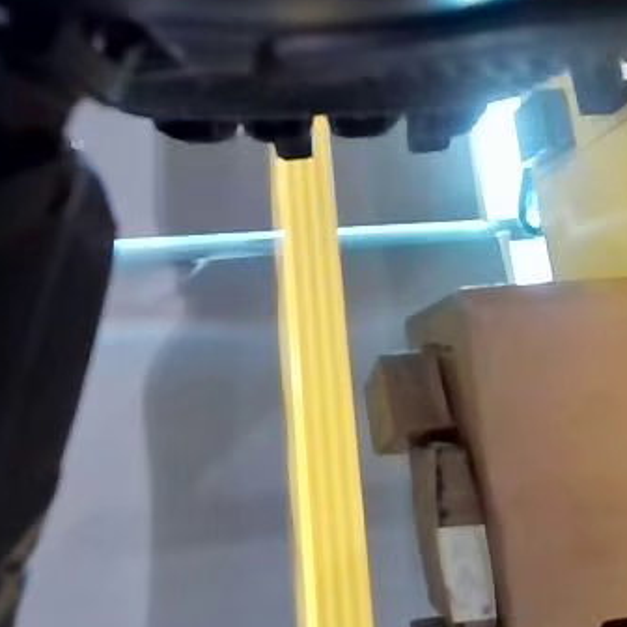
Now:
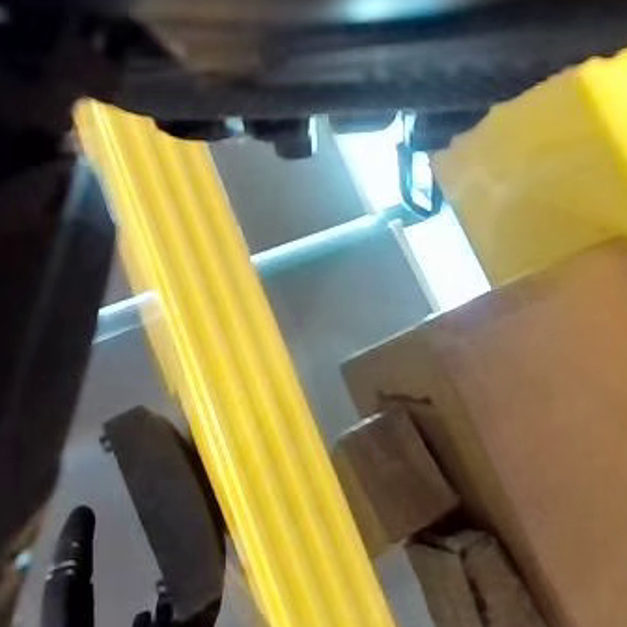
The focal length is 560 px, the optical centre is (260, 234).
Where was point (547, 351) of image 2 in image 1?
[550, 340]
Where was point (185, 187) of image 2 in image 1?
hidden
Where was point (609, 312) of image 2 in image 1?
[615, 329]
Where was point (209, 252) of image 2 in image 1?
[313, 185]
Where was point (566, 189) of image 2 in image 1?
out of view
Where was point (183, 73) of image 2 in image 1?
on the gripper
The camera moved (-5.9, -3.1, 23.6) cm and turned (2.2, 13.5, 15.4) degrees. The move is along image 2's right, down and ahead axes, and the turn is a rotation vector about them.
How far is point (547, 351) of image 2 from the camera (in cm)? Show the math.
In image 1: (550, 340)
Lens distortion: small
Corrected for the turn = (550, 340) rotated by (-2.2, -13.5, -15.4) degrees = (419, 294)
Shift in x = 419 - 547 = -128 px
Pixels from centre = 419 - 260 = 159 px
Depth = (focal length * move right - pixels from centre * move ahead) / shift = (560 * (-5.9) - 159 * 23.6) / (-128) = (-3304 - 3752.4) / (-128) = -7056.4 / (-128) = 55.1 cm
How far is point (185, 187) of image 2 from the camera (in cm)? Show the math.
In image 1: hidden, so can't triangulate
Estimated depth ~ 30.5 cm
